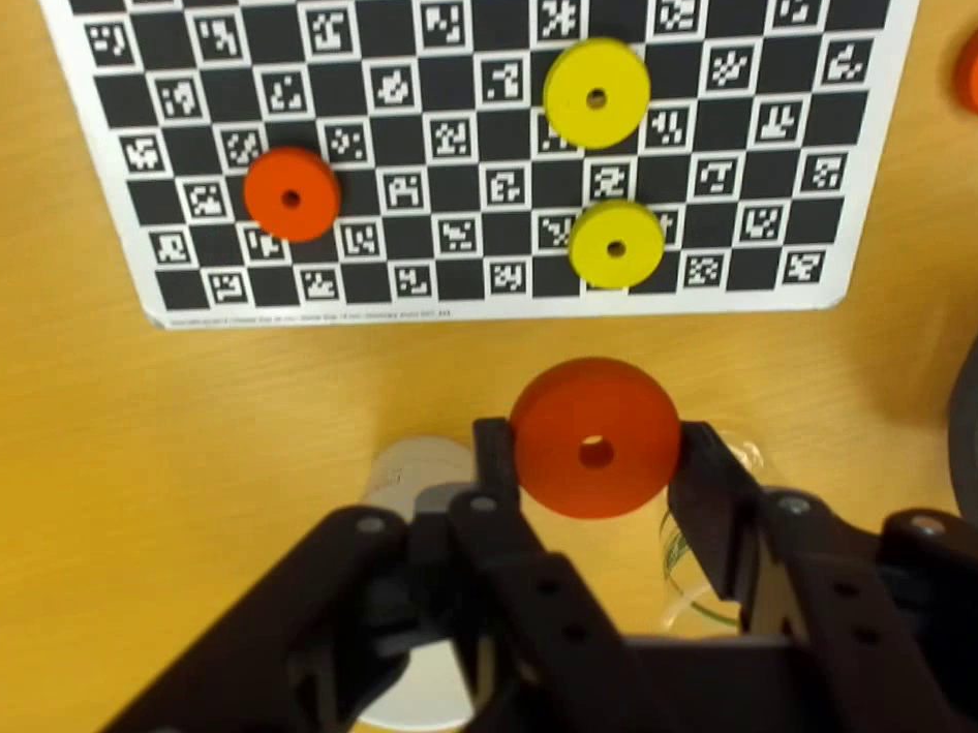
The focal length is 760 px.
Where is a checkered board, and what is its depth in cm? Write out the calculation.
Location: (387, 78)
Opposite edges: (94, 158), (879, 158)
Size in pixels = 879 − 94 = 785 px
Real size ≈ 29.9 cm
Distance from the camera = focal length × real size / size in pixels = 760 × 29.9 / 785 = 28.9 cm
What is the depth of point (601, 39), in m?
0.260
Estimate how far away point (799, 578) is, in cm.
9.9
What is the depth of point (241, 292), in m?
0.326
